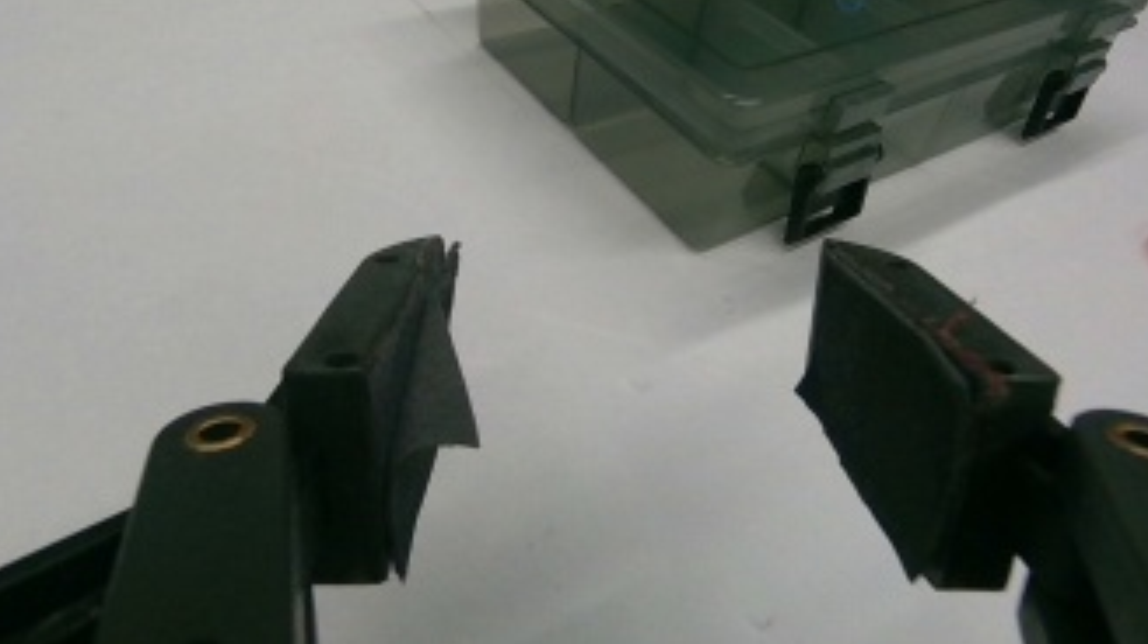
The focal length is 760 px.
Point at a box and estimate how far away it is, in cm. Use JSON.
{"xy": [775, 26], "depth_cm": 21.7}
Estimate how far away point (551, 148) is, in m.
0.236
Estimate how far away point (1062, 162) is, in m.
0.260
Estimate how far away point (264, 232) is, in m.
0.196
